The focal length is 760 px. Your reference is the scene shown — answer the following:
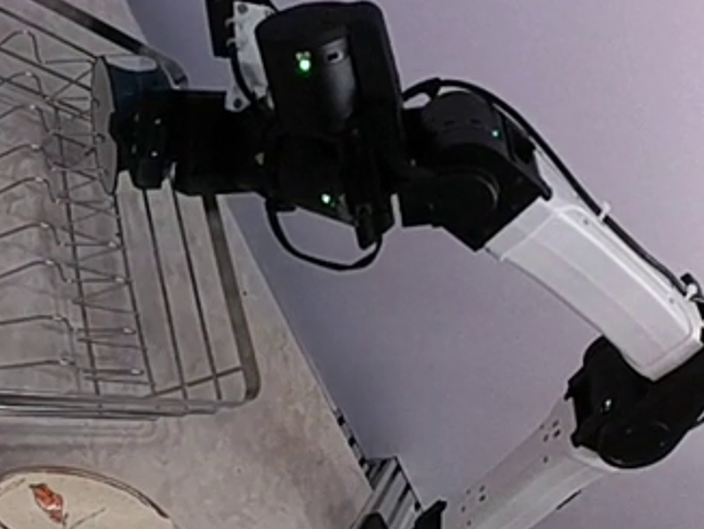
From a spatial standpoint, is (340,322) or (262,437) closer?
(262,437)

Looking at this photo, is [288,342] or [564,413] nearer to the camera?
[564,413]

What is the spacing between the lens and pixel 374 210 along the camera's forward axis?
0.44m

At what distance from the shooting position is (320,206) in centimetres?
44.4

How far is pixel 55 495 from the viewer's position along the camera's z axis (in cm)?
41.5

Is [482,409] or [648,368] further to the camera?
[482,409]

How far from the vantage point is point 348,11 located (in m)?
0.39

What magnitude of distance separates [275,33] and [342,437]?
58.2 centimetres

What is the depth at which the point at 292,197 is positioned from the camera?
44.9 centimetres

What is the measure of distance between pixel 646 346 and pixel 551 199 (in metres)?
0.14

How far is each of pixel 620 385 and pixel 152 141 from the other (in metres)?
0.37

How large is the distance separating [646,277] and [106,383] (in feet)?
1.33

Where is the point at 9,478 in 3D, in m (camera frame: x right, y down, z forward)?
(-0.191, 0.122, 0.389)

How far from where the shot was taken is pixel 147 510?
45.7 cm

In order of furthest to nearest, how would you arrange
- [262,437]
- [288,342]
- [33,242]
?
[288,342] > [262,437] > [33,242]

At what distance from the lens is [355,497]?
33.05 inches

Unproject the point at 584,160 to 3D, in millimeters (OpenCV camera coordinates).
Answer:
(253, -110, 799)

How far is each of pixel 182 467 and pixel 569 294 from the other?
1.134ft

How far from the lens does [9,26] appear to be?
625mm

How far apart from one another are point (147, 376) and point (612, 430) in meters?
0.37

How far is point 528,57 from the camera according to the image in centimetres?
79.1

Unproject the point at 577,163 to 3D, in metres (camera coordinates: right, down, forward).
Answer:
(0.246, -0.108, 0.802)

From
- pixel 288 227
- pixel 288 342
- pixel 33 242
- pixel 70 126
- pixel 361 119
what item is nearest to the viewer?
pixel 361 119
